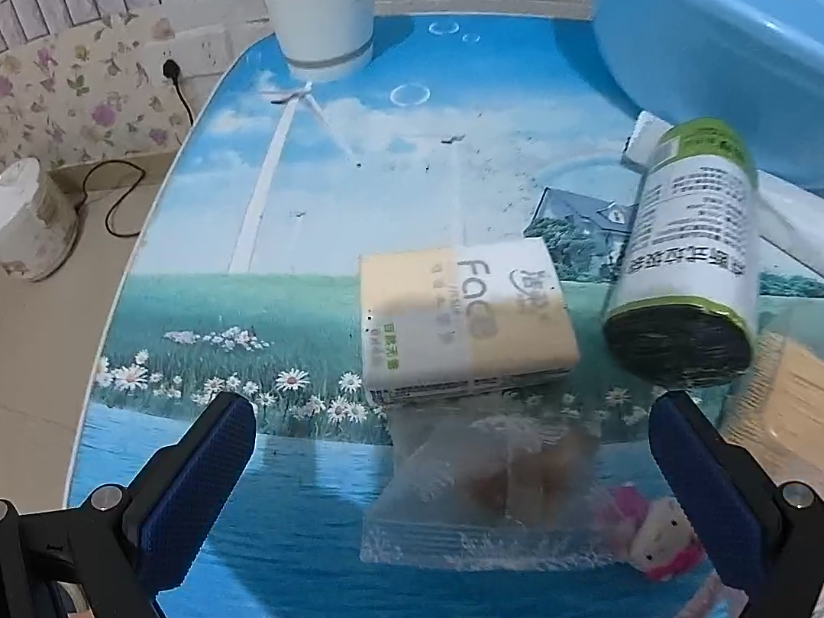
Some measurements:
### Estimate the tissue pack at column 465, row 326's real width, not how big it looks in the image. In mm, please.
61

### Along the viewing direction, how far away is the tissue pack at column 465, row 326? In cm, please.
13.6

